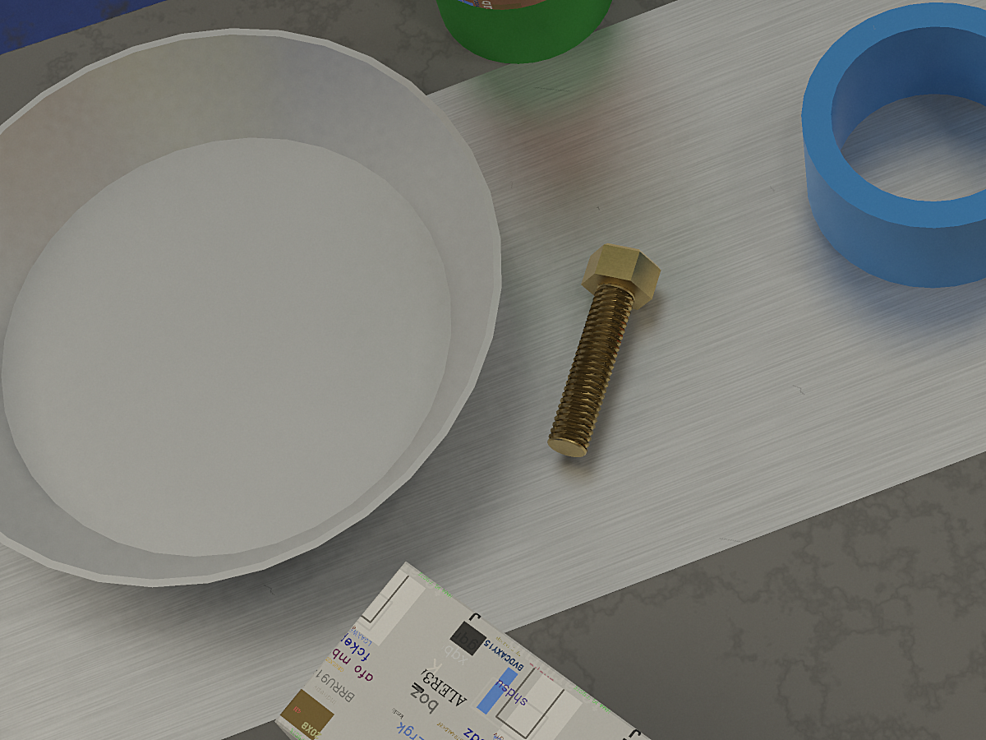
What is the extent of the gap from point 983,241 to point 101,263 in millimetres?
355

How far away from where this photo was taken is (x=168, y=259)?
0.91 metres

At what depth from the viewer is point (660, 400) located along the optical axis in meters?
0.85

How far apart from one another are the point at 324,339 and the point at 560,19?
16.3cm

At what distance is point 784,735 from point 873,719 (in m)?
0.03

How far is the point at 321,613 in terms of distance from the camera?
2.757 feet

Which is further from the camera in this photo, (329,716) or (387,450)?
(387,450)

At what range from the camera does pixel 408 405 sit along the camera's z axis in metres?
0.87

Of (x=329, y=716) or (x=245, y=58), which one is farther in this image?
(x=245, y=58)

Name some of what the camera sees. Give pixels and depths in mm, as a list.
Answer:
- bolt (601, 340): 848 mm

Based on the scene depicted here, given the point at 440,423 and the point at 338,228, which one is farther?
the point at 338,228

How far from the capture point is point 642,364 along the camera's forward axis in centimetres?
86.2

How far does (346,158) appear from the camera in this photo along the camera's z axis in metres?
0.92

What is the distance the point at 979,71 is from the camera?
86.6 cm

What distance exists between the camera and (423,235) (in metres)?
0.90

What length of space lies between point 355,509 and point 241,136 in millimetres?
192

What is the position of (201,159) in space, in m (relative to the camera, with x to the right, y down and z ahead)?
(-0.122, -0.088, 0.932)

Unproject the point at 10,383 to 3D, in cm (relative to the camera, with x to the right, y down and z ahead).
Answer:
(-19.5, 0.5, 90.1)
